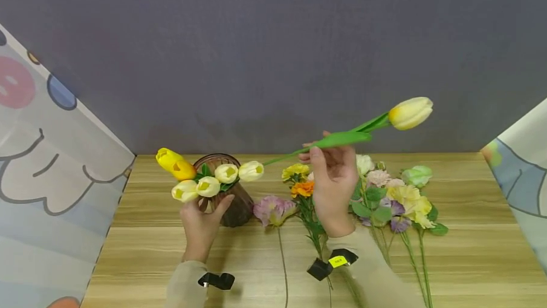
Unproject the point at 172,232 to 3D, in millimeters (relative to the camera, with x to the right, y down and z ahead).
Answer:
(-253, 220, 683)

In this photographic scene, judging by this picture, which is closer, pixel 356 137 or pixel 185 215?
pixel 356 137

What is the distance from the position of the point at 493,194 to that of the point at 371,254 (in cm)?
53.8

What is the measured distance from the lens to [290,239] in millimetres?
626

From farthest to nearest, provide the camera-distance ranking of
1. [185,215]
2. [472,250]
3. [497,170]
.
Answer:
[497,170], [472,250], [185,215]

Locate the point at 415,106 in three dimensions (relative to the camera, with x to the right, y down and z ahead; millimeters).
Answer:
(151, -55, 289)

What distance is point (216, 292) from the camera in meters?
0.566

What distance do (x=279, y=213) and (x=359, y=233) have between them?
11.27 inches

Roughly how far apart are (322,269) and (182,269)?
0.243m

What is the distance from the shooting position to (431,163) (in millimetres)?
750

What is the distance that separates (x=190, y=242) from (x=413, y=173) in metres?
0.550

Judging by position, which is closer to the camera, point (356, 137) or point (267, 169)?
point (356, 137)

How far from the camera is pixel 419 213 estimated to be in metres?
0.614

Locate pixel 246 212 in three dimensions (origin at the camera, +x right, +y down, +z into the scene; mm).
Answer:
(-63, 155, 640)

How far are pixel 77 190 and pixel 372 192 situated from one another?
644 millimetres

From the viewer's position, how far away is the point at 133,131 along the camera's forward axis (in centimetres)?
68.8

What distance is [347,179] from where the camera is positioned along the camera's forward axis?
366 mm

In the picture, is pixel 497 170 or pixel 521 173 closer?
pixel 521 173

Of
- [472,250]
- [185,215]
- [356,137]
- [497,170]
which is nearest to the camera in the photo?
[356,137]

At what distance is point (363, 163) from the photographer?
66.1 centimetres

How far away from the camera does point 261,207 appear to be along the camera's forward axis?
644mm

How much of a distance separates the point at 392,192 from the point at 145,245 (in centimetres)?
60.8

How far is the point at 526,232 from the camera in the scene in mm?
594
